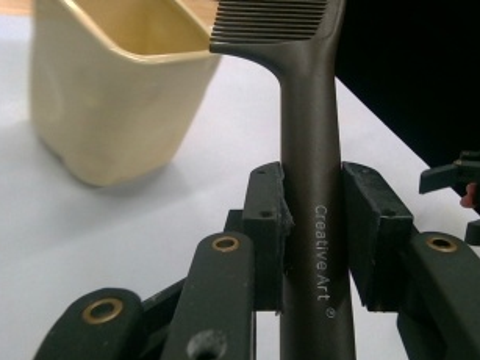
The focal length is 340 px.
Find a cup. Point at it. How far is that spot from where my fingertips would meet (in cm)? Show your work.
Where the fingertips would meet: pixel (307, 194), depth ≈ 11.2 cm
Cup: pixel (113, 86), depth ≈ 17.5 cm
Forward = object depth − fingertip depth = 17.5 − 11.2 = 6.3 cm
Right of the fingertips ≈ -9.5 cm
Down from the fingertips ≈ -5.5 cm
Total distance = √(forward² + right² + down²) = √(6.3² + (-9.5)² + (-5.5)²) = 12.7 cm
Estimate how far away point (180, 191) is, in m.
0.271
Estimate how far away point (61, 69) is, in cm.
18.7
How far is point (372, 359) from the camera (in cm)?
26.5
